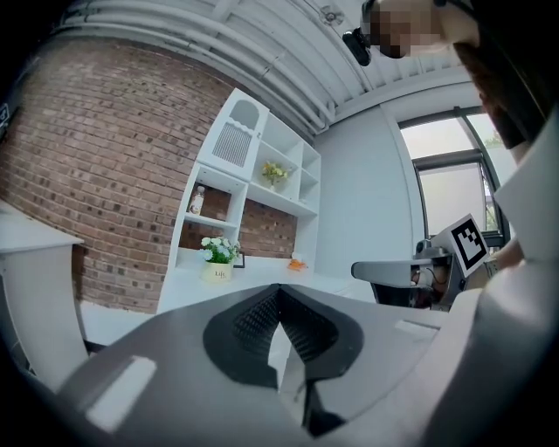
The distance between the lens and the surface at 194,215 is 53cm.
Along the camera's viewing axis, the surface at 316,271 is 131cm out.
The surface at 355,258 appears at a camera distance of 107cm.
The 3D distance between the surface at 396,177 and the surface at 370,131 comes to 70cm.
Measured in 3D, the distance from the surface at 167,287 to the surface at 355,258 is 128cm.
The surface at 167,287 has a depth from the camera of 29cm.
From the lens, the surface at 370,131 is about 119cm away.
